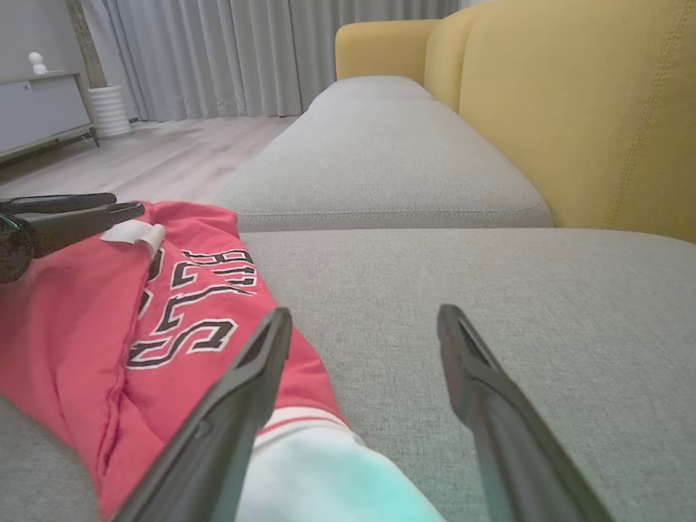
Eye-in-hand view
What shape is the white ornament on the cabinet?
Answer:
It looks like small rounded balls stacked on top of each other.
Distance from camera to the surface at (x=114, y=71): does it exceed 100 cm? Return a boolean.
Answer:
true
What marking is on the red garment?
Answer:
Black letters with white outlines
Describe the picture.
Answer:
Robot grippers are at a sofa with gray seats and a yellow back, where a red garment with lettering lies, with curtains and a potted plant in the background.
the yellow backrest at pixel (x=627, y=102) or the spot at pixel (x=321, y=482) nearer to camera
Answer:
the spot at pixel (x=321, y=482)
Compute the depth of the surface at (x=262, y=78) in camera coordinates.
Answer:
around 343.6 cm
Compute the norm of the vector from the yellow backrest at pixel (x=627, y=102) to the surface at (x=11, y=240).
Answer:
around 61.3 cm
